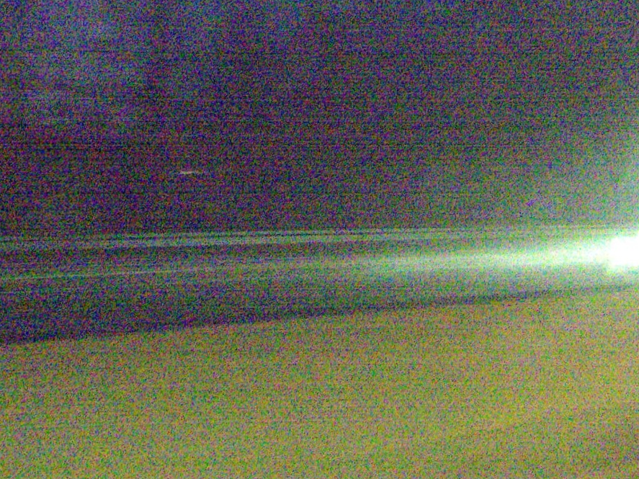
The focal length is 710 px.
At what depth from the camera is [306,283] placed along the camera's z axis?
15747 millimetres

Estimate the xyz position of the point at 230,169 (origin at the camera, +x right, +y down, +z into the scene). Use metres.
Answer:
(-4.43, -3.42, 36.40)

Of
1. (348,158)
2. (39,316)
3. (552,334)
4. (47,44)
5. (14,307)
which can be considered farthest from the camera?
(348,158)

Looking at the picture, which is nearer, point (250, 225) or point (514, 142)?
point (250, 225)

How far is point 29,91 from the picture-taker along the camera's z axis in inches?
1433

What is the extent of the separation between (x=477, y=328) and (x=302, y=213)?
32479 millimetres

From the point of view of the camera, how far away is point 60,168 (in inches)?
1313

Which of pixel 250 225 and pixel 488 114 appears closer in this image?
pixel 250 225

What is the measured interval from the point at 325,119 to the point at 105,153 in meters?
12.2

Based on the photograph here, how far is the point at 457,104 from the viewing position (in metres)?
43.5

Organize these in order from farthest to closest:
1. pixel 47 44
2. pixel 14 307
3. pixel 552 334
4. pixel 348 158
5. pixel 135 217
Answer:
pixel 348 158
pixel 47 44
pixel 135 217
pixel 14 307
pixel 552 334

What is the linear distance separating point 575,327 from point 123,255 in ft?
86.9

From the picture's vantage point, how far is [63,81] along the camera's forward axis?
36742mm

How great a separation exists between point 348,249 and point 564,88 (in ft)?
131

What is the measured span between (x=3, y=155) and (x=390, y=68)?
952 inches

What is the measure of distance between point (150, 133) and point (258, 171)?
612cm

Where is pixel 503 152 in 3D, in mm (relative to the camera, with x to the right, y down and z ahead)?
(12918, -5858, 48472)

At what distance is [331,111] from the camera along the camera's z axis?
40.6m

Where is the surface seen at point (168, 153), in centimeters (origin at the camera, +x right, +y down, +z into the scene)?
(-762, -428, 3704)

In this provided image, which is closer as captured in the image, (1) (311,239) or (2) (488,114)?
(1) (311,239)

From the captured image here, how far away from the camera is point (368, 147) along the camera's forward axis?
42783mm

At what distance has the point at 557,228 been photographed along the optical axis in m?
38.0

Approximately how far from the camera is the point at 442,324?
3.45 m
